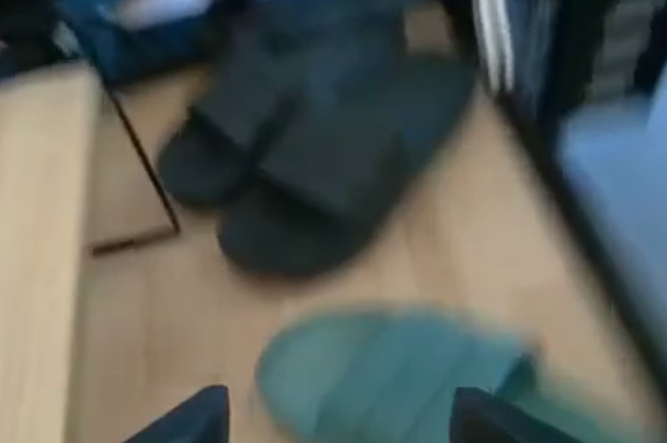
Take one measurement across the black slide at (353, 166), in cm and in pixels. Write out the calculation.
True size ≈ 8.7 cm
Edges: (293, 120), (398, 200)
Size in pixels = sqrt((398 - 293)^2 + (200 - 120)^2) = 132 px
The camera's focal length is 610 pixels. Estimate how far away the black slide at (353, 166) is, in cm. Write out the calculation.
Distance from the camera = focal length * true size / size in pixels = 610 * 8.7 / 132 = 40.2 cm
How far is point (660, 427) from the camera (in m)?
0.305
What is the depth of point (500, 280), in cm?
36.9
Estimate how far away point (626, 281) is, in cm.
35.0
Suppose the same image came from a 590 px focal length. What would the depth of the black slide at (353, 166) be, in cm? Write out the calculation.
Distance from the camera = focal length * true size / size in pixels = 590 * 8.7 / 132 = 38.9 cm
